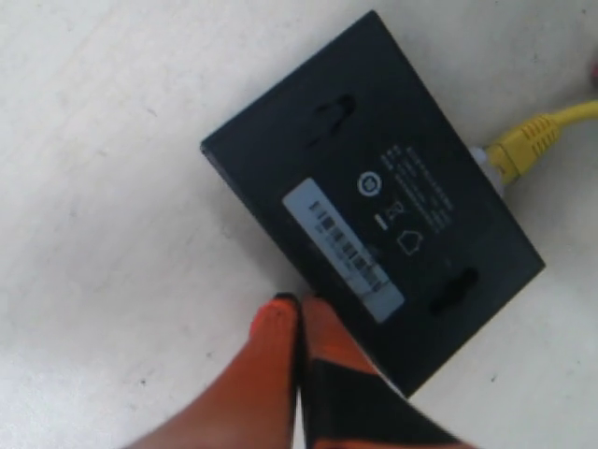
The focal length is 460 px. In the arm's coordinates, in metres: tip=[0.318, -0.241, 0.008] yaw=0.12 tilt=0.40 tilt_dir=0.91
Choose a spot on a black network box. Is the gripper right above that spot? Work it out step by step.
Black network box: at (348, 163)
Where the gripper would land: (294, 316)
Gap right in the image ≈ 0.006 m
Gap up in the image ≈ 0.042 m
Image right, in the arm's axes = (cos(yaw), sin(yaw)) = (cos(0.12), sin(0.12)) = (0.993, 0.120)
Image up, in the arm's axes = (-sin(yaw), cos(yaw)) = (-0.120, 0.993)
Move = gap right × image right + gap up × image up = 0.006 × (0.993, 0.120) + 0.042 × (-0.120, 0.993) = (0.001, 0.042) m
Target = tip + move = (0.318, -0.241) + (0.001, 0.042) = (0.319, -0.199) m
Length of the move = √(0.001² + 0.042²) = 0.042 m
Lined up (within 0.02 m)? 0.042 ≥ 0.02, so no
